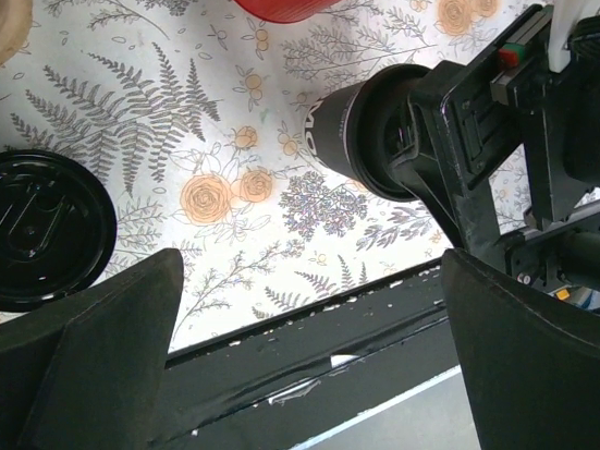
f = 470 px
fingers to the black lid at (22, 223) how far
Measure in mm.

Close to 209mm.

